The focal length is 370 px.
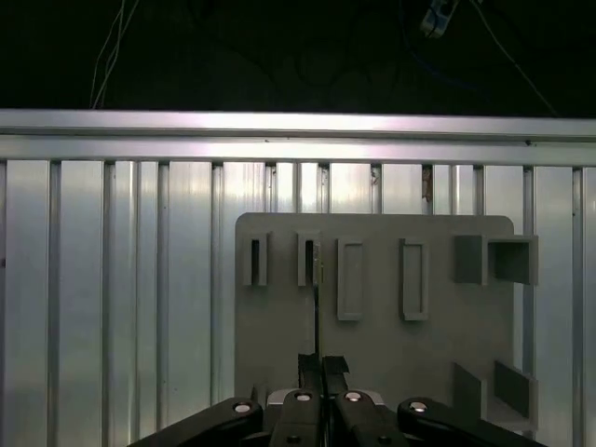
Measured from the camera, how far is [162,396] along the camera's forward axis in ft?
0.892

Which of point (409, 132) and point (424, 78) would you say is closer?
point (409, 132)

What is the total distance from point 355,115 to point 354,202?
0.067m

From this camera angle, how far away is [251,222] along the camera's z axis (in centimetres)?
26.9

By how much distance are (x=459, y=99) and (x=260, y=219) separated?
43.02 inches

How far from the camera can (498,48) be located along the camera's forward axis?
1.141 meters

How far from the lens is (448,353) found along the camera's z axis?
271 mm

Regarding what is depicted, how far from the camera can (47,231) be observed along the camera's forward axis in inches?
10.65

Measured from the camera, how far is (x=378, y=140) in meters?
0.282

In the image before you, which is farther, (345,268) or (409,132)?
(409,132)

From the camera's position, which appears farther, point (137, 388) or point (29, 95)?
point (29, 95)

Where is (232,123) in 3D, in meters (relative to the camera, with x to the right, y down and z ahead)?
(-0.048, -0.079, 0.275)

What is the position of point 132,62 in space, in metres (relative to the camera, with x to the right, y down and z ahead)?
(-0.493, -0.501, 1.101)

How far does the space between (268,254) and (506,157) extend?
0.197 meters

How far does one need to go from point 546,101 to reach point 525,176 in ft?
3.656

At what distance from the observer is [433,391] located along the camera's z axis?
270 mm

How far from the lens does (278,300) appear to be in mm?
268

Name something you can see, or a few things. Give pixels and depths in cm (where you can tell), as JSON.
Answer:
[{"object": "ribbed metal desk", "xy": [113, 280], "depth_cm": 27.2}, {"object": "ram", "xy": [317, 318]}, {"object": "slotted block", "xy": [307, 260], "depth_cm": 25.2}, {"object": "grey tray", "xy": [271, 326], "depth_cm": 26.8}]
